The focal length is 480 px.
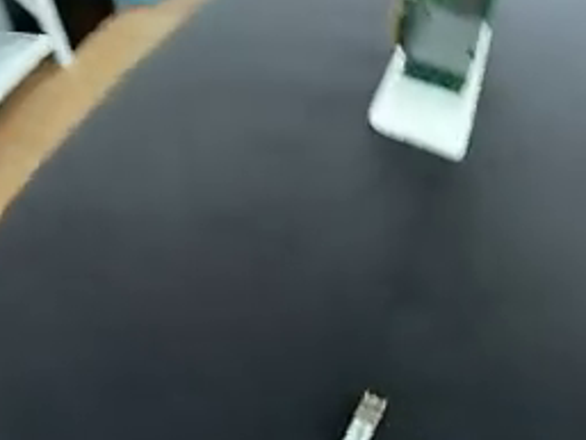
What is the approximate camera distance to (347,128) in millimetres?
380

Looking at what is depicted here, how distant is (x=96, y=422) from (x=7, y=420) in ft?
0.204

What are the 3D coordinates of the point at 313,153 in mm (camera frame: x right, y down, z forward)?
(16, -50, 363)

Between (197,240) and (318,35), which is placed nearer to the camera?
(197,240)

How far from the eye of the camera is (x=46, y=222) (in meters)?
0.323

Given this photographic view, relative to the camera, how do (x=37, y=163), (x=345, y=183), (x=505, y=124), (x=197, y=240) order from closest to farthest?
1. (x=197, y=240)
2. (x=345, y=183)
3. (x=505, y=124)
4. (x=37, y=163)

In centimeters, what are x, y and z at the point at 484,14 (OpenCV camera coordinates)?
(13.6, -14.9, 30.0)

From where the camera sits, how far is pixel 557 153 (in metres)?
0.378

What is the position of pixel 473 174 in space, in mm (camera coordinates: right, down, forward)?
(141, -39, 358)

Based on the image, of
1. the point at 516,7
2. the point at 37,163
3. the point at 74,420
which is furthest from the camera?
the point at 37,163

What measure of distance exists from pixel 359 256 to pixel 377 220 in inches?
1.32

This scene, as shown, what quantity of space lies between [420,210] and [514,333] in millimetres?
107

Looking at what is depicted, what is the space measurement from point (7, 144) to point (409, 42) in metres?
1.480

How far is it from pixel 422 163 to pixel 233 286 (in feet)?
0.576

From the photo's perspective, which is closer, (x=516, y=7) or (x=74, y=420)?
(x=74, y=420)

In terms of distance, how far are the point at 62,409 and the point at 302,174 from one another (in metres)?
0.229

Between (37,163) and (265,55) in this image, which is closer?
(265,55)

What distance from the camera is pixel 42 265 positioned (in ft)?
0.989

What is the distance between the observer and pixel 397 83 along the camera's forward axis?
40.8cm

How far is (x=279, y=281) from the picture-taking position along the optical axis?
0.981 feet

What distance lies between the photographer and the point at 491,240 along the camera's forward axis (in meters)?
0.322

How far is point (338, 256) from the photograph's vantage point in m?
0.311

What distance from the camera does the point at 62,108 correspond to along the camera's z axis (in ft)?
4.878
